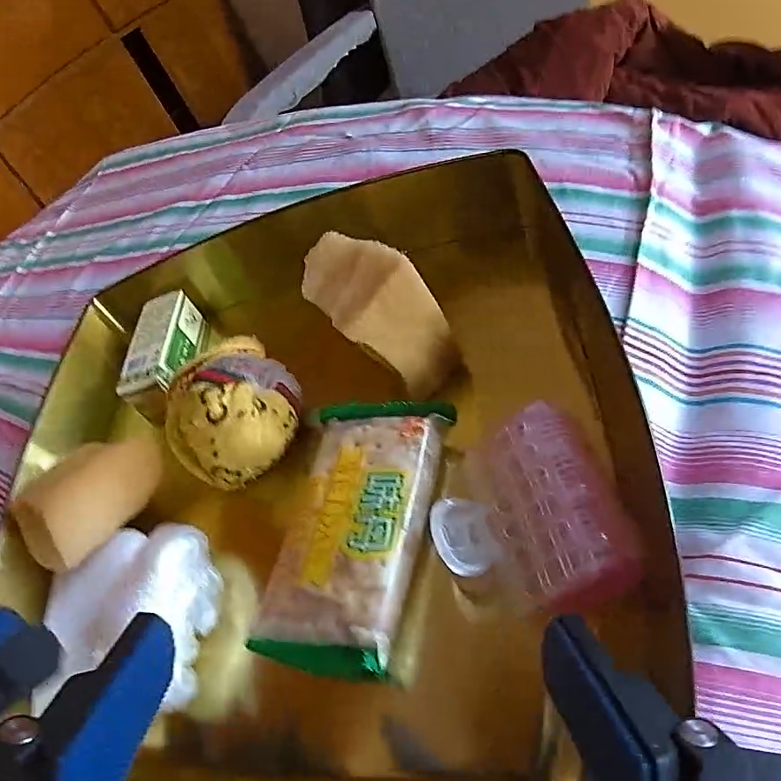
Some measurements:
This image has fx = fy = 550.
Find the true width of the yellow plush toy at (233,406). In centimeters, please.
6.3
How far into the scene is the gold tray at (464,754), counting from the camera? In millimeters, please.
165
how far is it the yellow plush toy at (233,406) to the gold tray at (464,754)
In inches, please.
6.2
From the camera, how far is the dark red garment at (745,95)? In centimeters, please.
29.3
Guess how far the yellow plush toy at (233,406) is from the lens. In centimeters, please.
21.7
